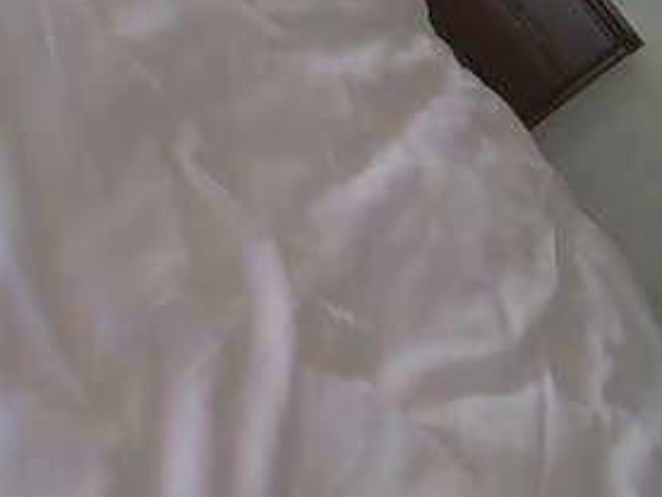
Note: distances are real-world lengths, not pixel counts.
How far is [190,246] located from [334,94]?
39.3 centimetres

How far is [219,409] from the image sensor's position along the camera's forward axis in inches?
14.01

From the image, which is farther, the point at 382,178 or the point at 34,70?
the point at 382,178

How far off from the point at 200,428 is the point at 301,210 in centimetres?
26.5

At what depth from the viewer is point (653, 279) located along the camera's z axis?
11.540 ft

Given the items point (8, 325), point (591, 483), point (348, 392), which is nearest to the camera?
point (8, 325)

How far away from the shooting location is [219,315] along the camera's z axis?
39.5cm

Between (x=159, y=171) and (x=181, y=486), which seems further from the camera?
(x=159, y=171)

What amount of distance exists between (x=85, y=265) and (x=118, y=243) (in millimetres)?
29

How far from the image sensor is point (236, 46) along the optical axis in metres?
0.622

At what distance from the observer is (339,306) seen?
1.801ft

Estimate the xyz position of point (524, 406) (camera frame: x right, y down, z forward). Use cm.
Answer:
(12.8, 10.7, 65.4)

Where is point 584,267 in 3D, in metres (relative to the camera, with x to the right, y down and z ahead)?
(0.314, 0.026, 1.251)

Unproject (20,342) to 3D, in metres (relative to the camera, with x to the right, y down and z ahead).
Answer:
(-0.094, 0.028, 0.277)

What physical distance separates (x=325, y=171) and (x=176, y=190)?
0.245m

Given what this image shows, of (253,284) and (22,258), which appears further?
(253,284)

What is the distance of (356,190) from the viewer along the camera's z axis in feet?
2.210

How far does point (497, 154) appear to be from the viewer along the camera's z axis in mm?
1207

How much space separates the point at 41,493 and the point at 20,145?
0.426ft

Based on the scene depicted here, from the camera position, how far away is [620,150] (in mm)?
3420

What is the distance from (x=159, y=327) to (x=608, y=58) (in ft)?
9.078

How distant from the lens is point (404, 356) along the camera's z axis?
579 millimetres

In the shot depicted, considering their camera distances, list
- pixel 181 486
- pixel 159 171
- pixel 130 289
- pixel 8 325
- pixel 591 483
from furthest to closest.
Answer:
pixel 591 483, pixel 159 171, pixel 130 289, pixel 181 486, pixel 8 325
